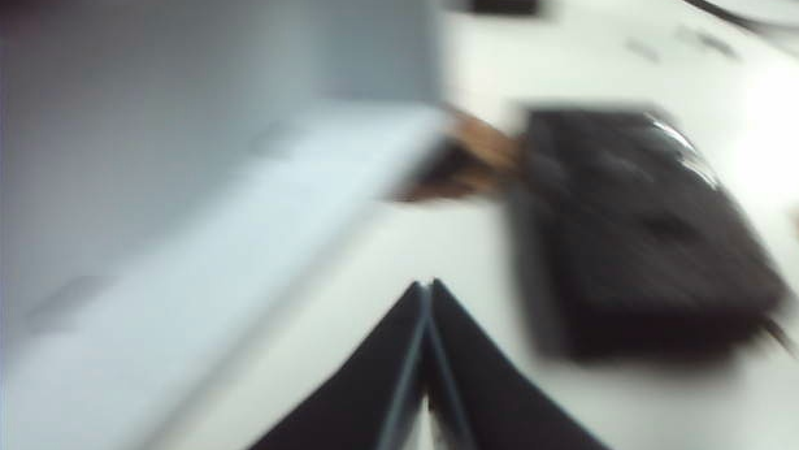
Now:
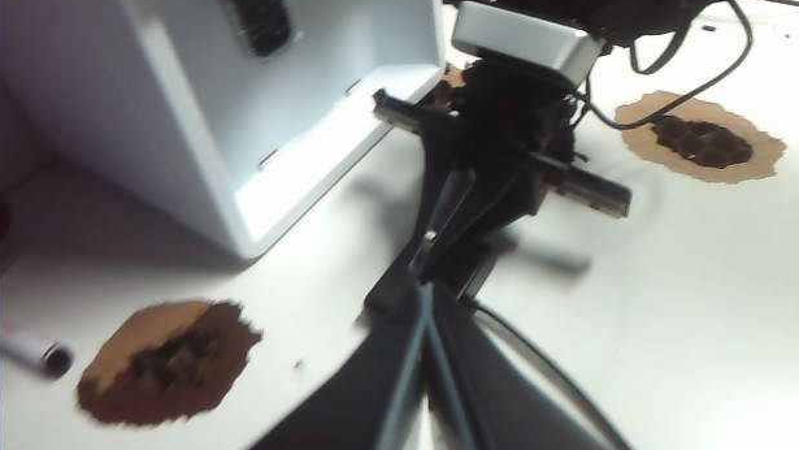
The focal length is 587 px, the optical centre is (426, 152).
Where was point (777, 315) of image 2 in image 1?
out of view
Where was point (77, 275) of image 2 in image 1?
out of view
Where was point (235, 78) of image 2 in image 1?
out of view
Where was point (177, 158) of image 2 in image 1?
out of view
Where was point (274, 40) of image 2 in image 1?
out of view
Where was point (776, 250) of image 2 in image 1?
out of view
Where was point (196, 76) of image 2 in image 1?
out of view
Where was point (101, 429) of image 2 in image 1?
out of view
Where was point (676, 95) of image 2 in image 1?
out of view
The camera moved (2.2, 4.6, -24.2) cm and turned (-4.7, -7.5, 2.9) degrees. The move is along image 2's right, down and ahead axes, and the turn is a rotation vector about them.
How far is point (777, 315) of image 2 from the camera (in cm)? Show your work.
In image 1: out of view, so can't triangulate
Depth by eye: about 33.2 cm
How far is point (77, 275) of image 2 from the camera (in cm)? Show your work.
In image 1: out of view, so can't triangulate
Depth by eye: about 43.3 cm
